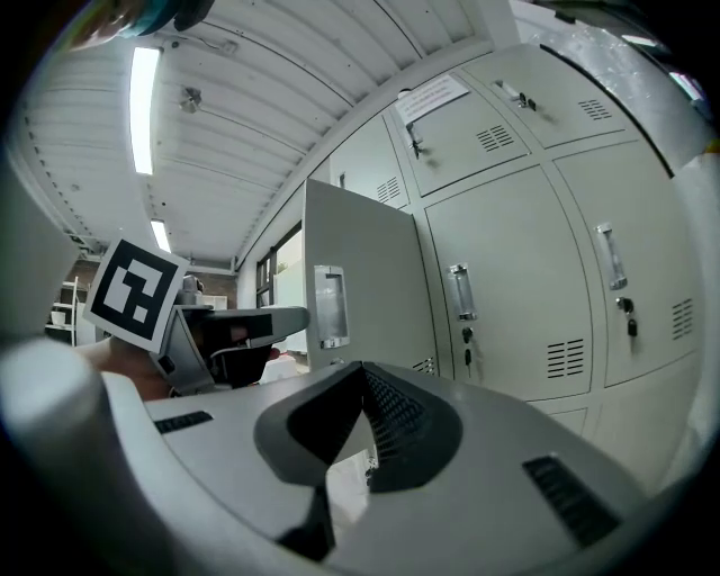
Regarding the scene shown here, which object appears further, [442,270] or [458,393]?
[442,270]

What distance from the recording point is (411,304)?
30.4 centimetres

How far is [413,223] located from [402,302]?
19.9 centimetres

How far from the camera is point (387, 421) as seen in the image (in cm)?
7.9

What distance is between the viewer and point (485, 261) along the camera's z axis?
0.906ft

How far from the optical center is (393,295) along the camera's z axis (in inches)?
10.93

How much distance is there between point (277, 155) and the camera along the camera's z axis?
1532 mm

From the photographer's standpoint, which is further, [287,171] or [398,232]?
[287,171]

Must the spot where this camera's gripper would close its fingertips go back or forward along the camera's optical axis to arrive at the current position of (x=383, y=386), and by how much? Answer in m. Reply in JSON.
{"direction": "back", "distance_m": 0.021}

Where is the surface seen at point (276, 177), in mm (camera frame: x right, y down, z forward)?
(-1119, -1360, 1838)

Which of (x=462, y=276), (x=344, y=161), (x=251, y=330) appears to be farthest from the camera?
(x=344, y=161)

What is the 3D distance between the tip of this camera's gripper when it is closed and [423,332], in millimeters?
242

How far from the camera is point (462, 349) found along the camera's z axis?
29.0 centimetres

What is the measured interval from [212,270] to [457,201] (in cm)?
508.7

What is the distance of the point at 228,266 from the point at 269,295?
2087mm

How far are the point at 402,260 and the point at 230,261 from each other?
16.526 ft

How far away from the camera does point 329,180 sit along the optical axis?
67.14 inches

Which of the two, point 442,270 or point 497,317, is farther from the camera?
point 442,270

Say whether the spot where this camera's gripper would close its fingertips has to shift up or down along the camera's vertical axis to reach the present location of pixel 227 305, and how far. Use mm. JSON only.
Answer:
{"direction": "down", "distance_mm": 522}

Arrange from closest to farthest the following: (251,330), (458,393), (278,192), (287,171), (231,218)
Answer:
(458,393) < (251,330) < (287,171) < (278,192) < (231,218)

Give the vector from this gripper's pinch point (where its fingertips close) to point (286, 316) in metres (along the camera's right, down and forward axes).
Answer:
(-0.066, -0.021, 0.044)

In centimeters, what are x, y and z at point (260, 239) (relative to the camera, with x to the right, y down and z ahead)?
(-188.8, -80.8, 279.4)

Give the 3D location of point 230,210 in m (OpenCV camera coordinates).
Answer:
(-2.140, -1.158, 2.199)

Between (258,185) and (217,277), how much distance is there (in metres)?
3.129

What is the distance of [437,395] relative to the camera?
6.6 centimetres

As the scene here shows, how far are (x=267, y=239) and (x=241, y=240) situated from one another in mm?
957

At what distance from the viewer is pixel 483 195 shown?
0.277 m
